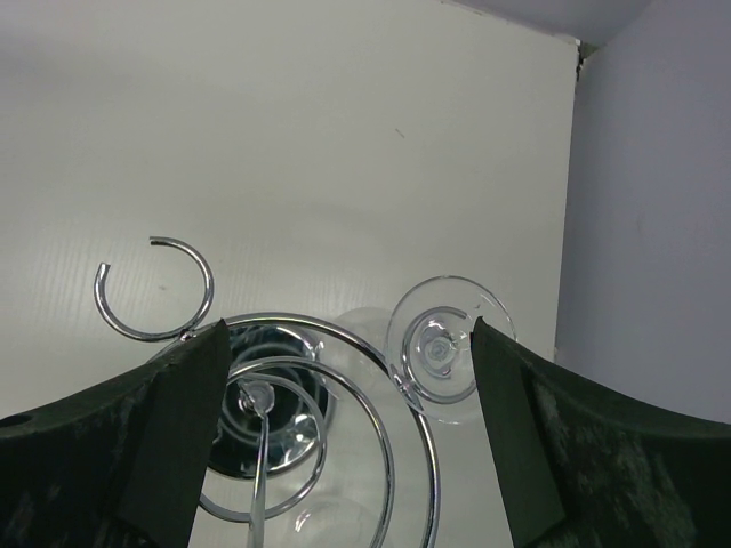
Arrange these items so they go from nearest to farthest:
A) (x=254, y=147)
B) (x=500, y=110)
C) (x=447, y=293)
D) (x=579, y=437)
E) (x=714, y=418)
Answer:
(x=579, y=437) → (x=447, y=293) → (x=714, y=418) → (x=254, y=147) → (x=500, y=110)

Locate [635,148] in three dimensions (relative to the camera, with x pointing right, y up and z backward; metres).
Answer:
(0.285, 0.136, -0.474)

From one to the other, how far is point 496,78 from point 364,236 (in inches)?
9.94

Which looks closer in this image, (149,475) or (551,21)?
(149,475)

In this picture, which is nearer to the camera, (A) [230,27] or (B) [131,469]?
(B) [131,469]

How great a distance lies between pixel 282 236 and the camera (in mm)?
439

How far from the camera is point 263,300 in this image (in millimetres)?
426

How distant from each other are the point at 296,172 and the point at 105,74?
0.200 meters

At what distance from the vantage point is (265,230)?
43.6cm

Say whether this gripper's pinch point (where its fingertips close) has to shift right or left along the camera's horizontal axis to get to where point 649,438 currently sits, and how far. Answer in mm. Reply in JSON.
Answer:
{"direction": "right", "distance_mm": 42}

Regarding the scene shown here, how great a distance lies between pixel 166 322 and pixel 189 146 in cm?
16.9

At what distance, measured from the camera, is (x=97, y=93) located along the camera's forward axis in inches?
16.44

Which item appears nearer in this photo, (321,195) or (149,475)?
(149,475)

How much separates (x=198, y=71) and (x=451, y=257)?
12.52 inches

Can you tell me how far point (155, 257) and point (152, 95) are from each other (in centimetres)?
15.9

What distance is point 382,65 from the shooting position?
0.489 m

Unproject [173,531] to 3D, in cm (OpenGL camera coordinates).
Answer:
(-4.6, -6.1, -10.5)

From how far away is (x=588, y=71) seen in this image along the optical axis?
1.878 ft

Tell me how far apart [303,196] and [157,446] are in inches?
14.58

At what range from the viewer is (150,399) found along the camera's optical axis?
9.5cm

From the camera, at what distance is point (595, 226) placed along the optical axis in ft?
1.658

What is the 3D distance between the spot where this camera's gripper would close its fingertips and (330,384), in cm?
30.1

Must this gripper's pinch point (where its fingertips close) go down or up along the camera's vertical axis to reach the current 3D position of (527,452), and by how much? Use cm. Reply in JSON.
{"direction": "down", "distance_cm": 2.0}

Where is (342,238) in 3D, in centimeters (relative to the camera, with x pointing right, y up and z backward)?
(-2.7, 3.9, -45.2)

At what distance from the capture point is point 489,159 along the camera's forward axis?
1.648 ft

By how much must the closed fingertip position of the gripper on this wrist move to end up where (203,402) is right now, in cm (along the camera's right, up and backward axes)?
(-4.0, -1.6, 2.4)

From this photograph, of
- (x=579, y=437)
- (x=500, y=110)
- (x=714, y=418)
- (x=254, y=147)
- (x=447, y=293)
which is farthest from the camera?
(x=500, y=110)
